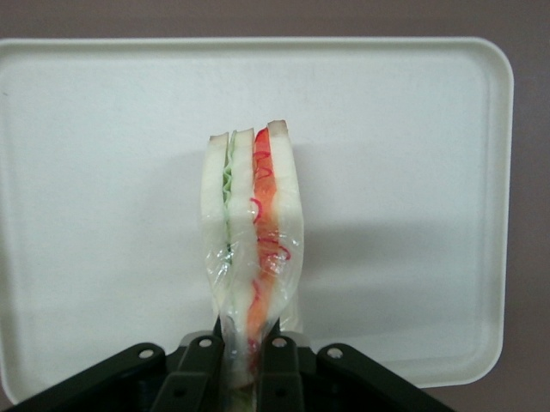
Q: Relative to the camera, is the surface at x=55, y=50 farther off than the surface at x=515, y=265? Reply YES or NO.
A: NO
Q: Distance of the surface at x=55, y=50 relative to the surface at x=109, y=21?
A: 4.1 cm
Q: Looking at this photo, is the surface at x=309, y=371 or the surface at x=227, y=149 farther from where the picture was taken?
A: The surface at x=227, y=149
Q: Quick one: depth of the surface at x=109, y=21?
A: 23.0 cm
